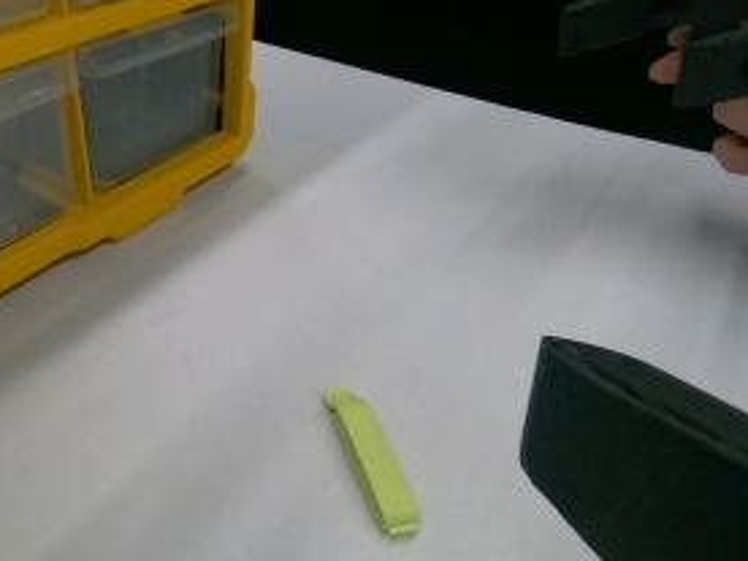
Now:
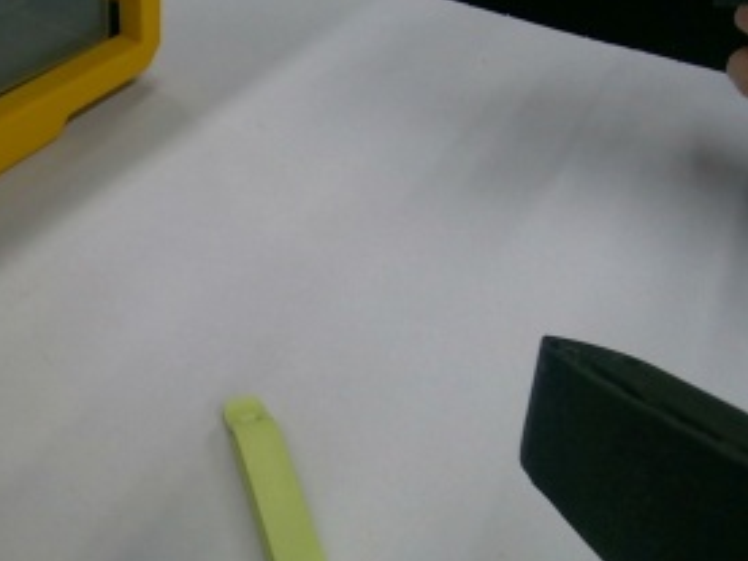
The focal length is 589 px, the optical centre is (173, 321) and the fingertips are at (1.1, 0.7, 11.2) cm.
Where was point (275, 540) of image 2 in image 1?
[372, 476]
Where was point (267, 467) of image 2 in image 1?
[363, 429]
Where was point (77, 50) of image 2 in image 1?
[190, 142]
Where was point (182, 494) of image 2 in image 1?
[298, 452]
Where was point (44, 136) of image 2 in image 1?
[168, 205]
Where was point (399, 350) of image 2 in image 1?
[459, 359]
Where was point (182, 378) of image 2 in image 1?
[291, 374]
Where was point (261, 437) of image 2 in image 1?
[356, 411]
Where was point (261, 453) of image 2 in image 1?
[357, 421]
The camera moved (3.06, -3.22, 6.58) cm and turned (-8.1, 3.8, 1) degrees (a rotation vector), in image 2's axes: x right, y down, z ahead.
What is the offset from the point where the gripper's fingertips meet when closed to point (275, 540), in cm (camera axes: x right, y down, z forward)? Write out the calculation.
Same point in image 1: (372, 476)
Lens distortion: small
Without the rotation = (372, 476) rotated by (8.1, -3.8, -1) degrees = (327, 384)
Parallax in y = 384 − 540 = -156 px
Pixels from centre = 384 − 321 = 63 px
Depth = (focal length × move down − pixels from centre × move ahead) / parallax = (589 × (-3.22) − 63 × 6.58) / (-156) = (-1896.58 − 414.54) / (-156) = -2311.12 / (-156) = 14.8 cm
Right of the camera = (x − centre x) × depth / focal length = (275 − 173) × 14.8 / 589 = 2.6 cm
Down from the camera = (y − centre y) × depth / focal length = (540 − 321) × 14.8 / 589 = 5.5 cm
Offset = (right, down, depth) − fingertips = (2.6, 5.5, 14.8) − (1.1, 0.7, 11.2) = (1.5, 4.8, 3.6) cm
Between the fingers? no
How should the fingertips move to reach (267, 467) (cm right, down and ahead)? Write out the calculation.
Same point in image 1: (363, 429)
Lens distortion: small
Without the rotation = (363, 429) rotated by (8.1, -3.8, -1) degrees = (319, 340)
Parallax in y = 340 − 467 = -127 px
Pixels from centre = 340 − 321 = 19 px
Depth = (focal length × move down − pixels from centre × move ahead) / parallax = (589 × (-3.22) − 19 × 6.58) / (-127) = (-1896.58 − 125.02) / (-127) = -2021.6 / (-127) = 15.9 cm
Right of the camera = (x − centre x) × depth / focal length = (267 − 173) × 15.9 / 589 = 2.5 cm
Down from the camera = (y − centre y) × depth / focal length = (467 − 321) × 15.9 / 589 = 3.9 cm
Offset = (right, down, depth) − fingertips = (2.5, 3.9, 15.9) − (1.1, 0.7, 11.2) = (1.4, 3.2, 4.7) cm
Between the fingers? no
